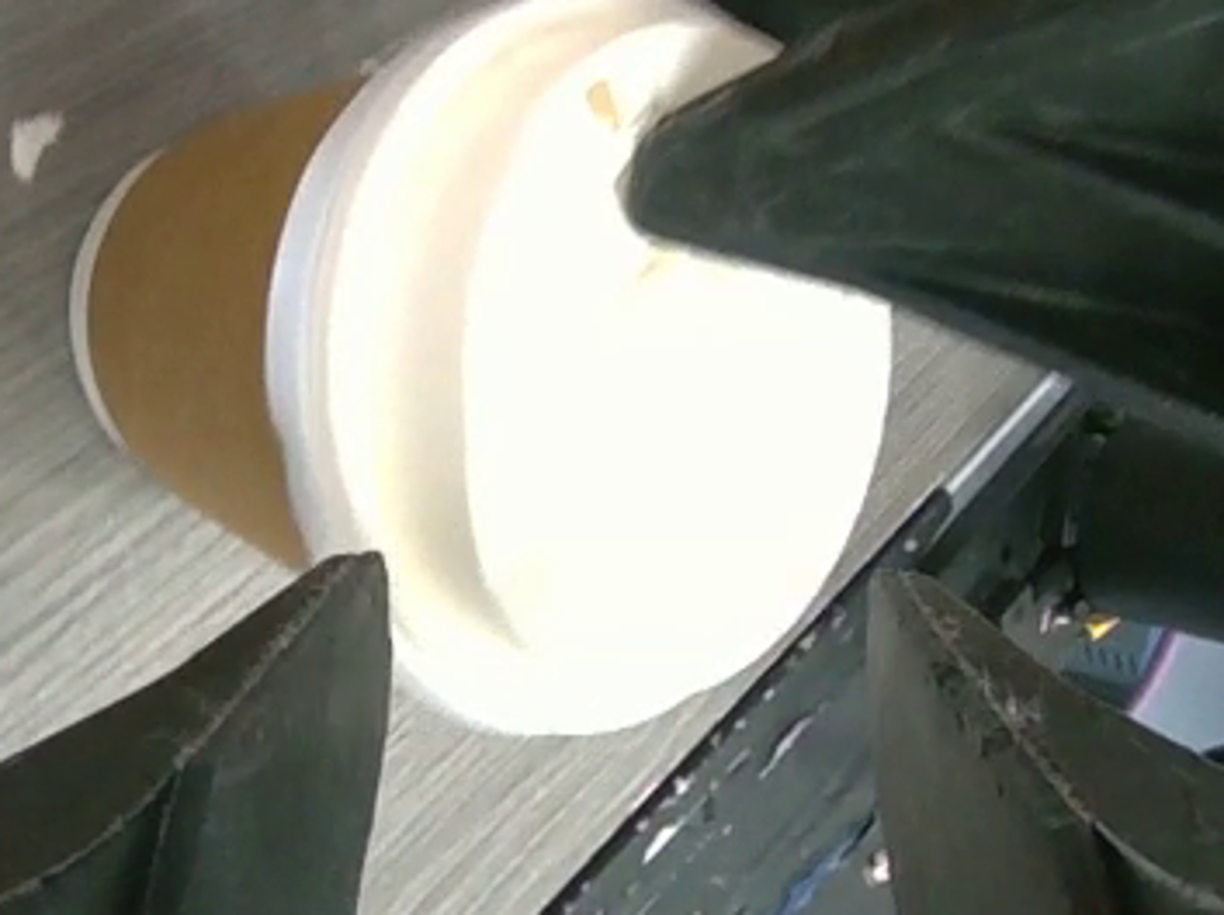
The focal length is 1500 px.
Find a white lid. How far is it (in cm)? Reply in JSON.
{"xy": [570, 400], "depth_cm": 15.9}
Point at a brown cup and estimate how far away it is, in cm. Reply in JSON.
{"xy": [175, 296], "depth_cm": 19.0}
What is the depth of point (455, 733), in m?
0.297
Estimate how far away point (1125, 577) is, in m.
0.437
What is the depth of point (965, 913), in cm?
10.0
